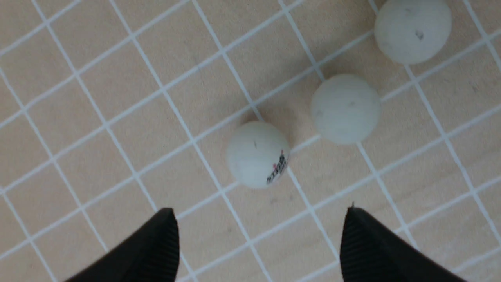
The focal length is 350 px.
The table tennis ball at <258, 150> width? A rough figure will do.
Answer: Close to 4 centimeters.
